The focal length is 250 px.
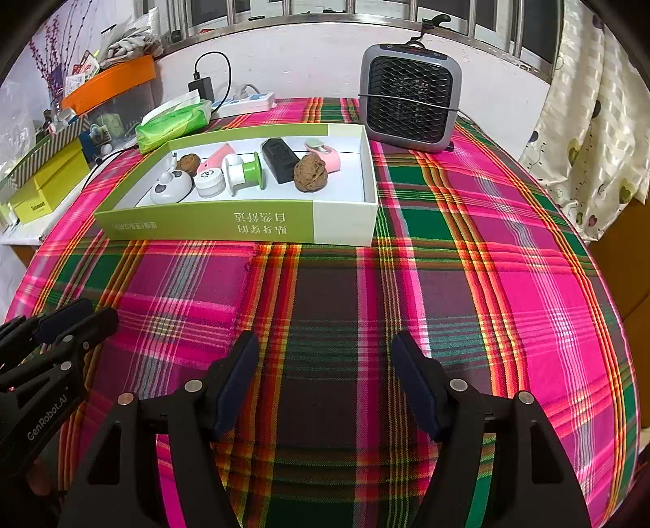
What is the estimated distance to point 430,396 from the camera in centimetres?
6.9

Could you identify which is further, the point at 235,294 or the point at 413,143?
the point at 413,143

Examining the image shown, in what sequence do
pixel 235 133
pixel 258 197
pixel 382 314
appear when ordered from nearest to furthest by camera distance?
pixel 382 314, pixel 258 197, pixel 235 133

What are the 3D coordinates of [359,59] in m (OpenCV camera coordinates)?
(0.080, -0.474, 0.400)

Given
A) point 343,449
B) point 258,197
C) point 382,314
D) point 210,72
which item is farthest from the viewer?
point 210,72

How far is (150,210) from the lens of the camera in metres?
0.145

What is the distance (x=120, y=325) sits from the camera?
0.415ft

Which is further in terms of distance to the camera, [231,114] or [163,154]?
[231,114]

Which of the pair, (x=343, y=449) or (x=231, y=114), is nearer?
(x=343, y=449)

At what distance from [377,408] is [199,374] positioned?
0.298 feet

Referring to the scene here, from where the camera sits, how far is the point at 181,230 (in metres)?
0.161

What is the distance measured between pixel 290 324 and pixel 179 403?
0.077 metres

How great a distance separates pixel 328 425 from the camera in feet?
0.322

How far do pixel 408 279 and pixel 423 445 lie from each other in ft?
0.318

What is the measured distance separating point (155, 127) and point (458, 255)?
0.478 metres

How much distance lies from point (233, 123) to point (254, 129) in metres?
0.176

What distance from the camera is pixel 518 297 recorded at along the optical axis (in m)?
0.137

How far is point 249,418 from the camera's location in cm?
9.9

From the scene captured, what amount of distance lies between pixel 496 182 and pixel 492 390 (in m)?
0.246

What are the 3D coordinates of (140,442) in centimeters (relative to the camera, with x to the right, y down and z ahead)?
(-5.3, 5.0, 4.5)

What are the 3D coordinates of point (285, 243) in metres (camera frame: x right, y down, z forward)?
(-0.026, -0.020, 0.168)

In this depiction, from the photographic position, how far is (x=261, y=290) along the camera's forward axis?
0.145 meters

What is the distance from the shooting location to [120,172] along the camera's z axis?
0.282 meters
